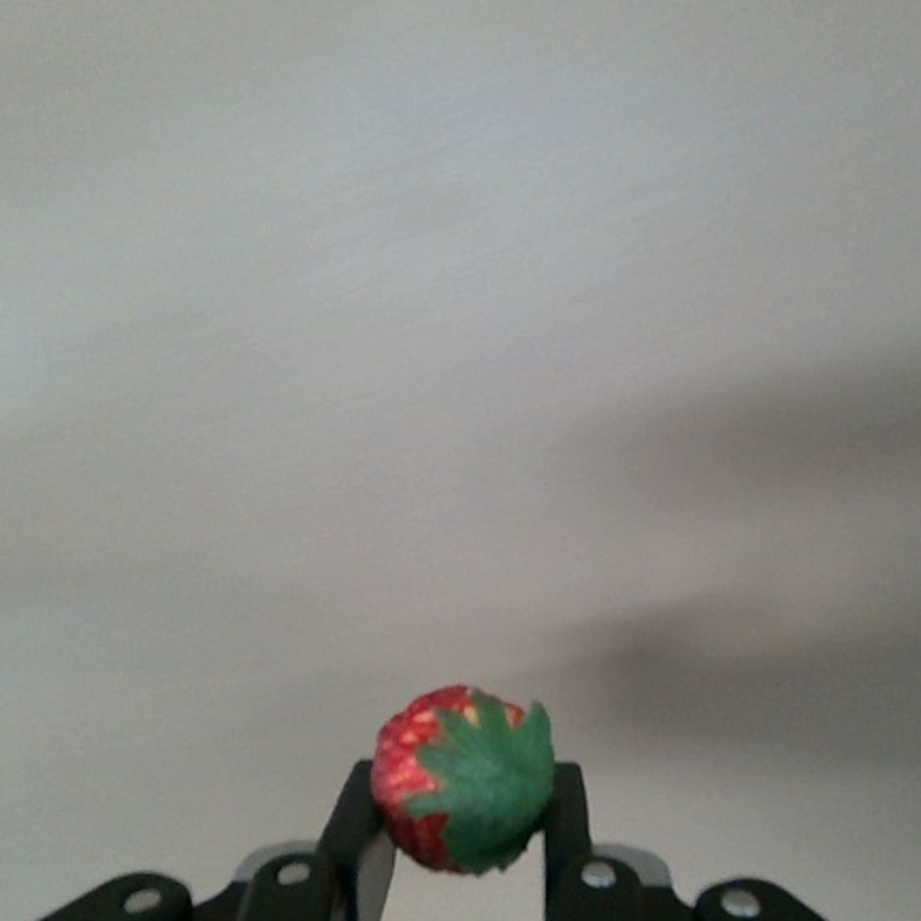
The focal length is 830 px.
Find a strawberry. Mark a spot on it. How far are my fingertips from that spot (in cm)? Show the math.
Where the fingertips would meet: pixel (471, 811), depth: about 16.4 cm
Strawberry: pixel (461, 783), depth: about 13.5 cm
Forward = object depth - fingertip depth = 13.5 - 16.4 = -2.9 cm
Right of the fingertips: about 0.0 cm
Down from the fingertips: about -1.5 cm
Total distance = sqrt(forward^2 + right^2 + down^2) = sqrt((-2.9)^2 + 0.0^2 + (-1.5)^2) = 3.3 cm
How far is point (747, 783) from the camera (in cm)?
22.2
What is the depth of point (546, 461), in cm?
21.3
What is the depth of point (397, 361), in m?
0.215
